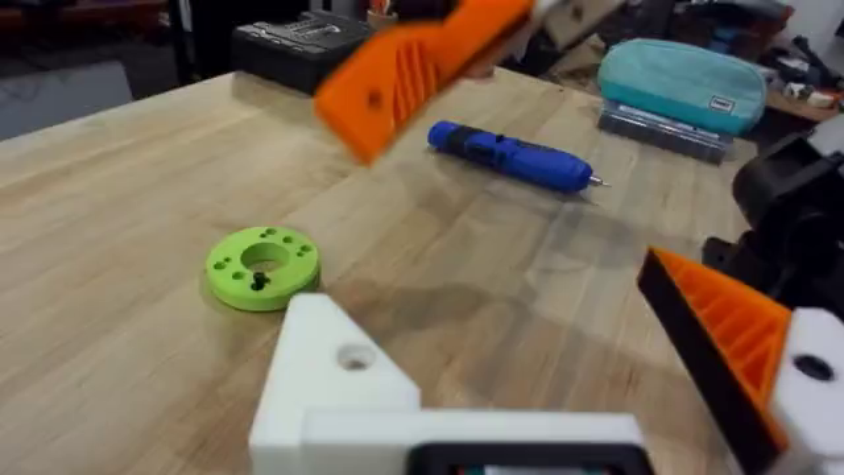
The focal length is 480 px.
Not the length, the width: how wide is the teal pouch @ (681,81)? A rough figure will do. 5 inches.
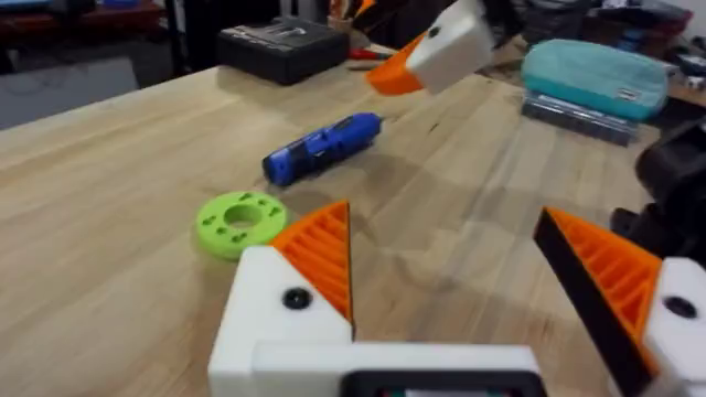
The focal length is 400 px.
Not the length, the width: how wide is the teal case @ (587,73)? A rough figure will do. 5 inches.
